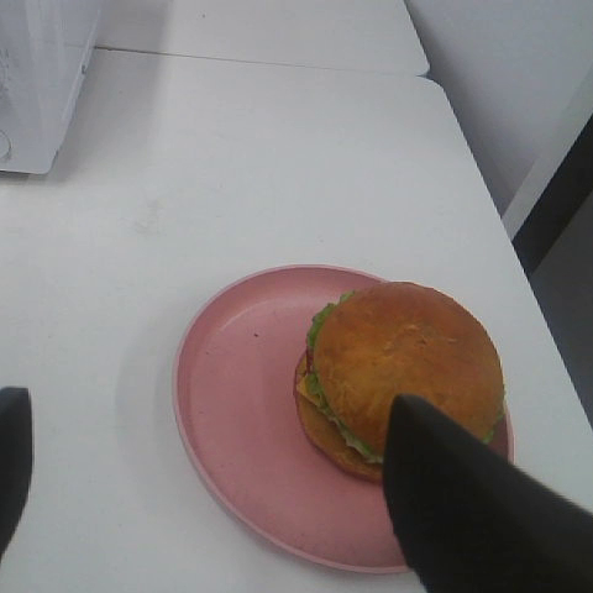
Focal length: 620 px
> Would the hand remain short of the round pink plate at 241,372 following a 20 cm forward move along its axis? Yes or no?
Yes.
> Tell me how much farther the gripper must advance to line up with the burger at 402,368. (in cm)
16.8 cm.
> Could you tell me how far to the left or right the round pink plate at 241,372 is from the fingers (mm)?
22 mm to the right.
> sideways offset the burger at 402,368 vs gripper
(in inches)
3.8 in to the right.
